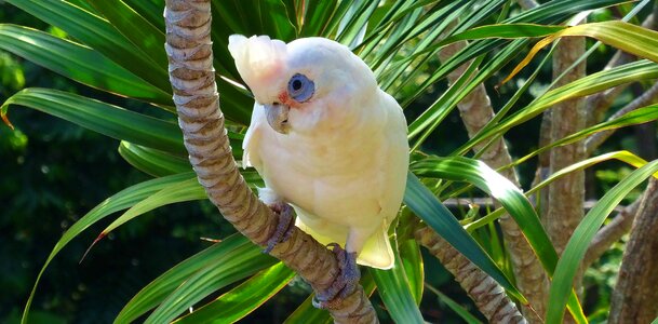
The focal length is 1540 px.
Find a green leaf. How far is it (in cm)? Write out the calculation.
Location: (562, 173)
Edge pixels: (465, 227), (631, 153)
Apparent size = sqrt((631 - 465)**2 + (227 - 153)**2) = 182 px
True size ~ 17.0 cm
Distance from the camera = focal length * true size / apparent size = 1540 * 17.0 / 182 = 143.8 cm
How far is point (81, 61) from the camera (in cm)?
144.7
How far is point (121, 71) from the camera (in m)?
1.454
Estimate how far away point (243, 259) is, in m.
1.403
